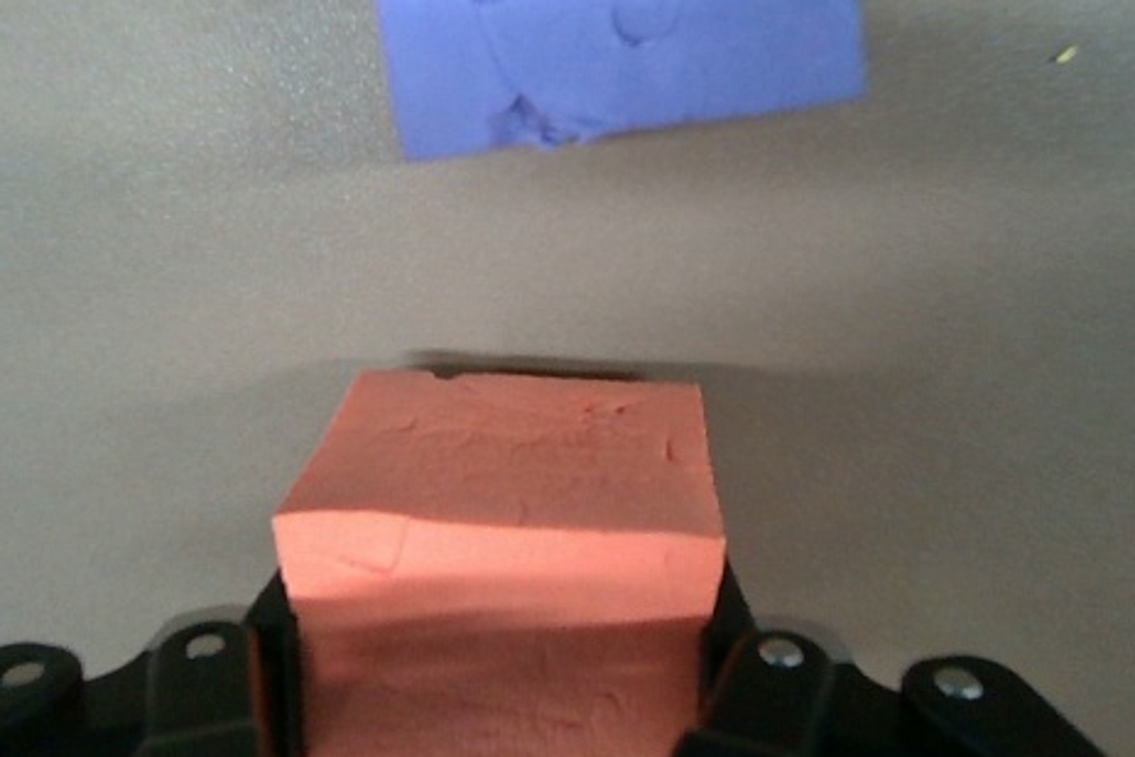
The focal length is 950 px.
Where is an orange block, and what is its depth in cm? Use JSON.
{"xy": [503, 542], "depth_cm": 12.5}
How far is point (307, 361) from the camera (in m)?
0.191
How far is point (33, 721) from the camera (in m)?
0.101
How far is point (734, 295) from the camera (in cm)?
18.4
